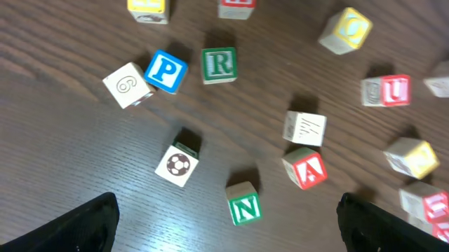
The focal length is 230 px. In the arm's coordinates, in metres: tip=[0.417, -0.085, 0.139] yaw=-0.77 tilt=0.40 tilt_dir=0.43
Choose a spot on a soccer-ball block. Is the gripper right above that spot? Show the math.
Soccer-ball block: pixel (177, 164)
Where the gripper would land: (204, 145)
Gap right in the image ≈ -0.026 m
Gap up in the image ≈ -0.012 m
Image right, in the arm's axes = (cos(yaw), sin(yaw)) = (cos(-0.77), sin(-0.77)) = (0.718, -0.696)
Image up, in the arm's axes = (-sin(yaw), cos(yaw)) = (0.696, 0.718)
Move = gap right × image right + gap up × image up = -0.026 × (0.718, -0.696) + (-0.012) × (0.696, 0.718) = (-0.027, 0.009) m
Target = tip + move = (0.417, -0.085) + (-0.027, 0.009) = (0.390, -0.076) m
Length of the move = √((-0.027)² + 0.009²) = 0.028 m
Lined up (within 0.02 m)? 0.028 ≥ 0.02, so no
